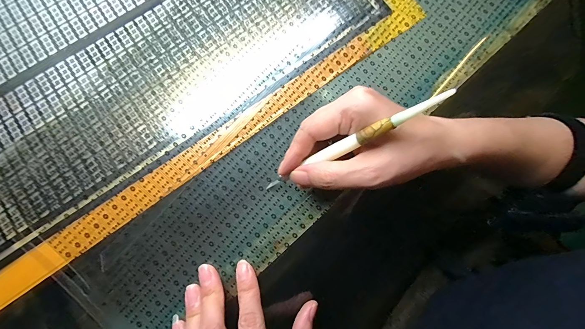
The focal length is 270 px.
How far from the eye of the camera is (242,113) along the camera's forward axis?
0.24m

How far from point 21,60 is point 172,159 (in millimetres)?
173

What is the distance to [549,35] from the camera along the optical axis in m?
0.31

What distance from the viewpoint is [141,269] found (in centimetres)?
22.4

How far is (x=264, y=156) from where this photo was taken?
9.29 inches

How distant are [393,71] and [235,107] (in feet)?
0.49

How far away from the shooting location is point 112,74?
24.6 centimetres

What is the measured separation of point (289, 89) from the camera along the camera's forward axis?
0.24 meters

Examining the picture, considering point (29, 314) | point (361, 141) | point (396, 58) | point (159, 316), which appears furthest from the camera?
point (29, 314)

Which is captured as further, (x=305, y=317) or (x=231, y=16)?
(x=231, y=16)

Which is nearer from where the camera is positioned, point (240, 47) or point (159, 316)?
point (159, 316)

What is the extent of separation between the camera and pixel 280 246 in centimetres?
22.4

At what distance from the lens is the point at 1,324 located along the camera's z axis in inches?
12.99

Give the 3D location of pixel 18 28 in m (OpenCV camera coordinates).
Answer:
(-0.259, -0.129, 0.256)

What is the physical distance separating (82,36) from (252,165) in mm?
204

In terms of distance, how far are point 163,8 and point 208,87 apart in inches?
3.70

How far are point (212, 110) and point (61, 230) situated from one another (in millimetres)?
157

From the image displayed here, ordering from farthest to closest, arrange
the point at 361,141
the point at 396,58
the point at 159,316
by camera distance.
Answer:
1. the point at 396,58
2. the point at 159,316
3. the point at 361,141

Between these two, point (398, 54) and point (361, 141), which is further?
point (398, 54)

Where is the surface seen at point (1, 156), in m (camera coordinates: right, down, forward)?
(-0.251, -0.007, 0.235)

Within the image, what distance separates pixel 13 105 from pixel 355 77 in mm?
309

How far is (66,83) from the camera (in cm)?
24.5

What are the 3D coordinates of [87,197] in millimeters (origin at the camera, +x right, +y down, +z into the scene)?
(-172, 28, 228)
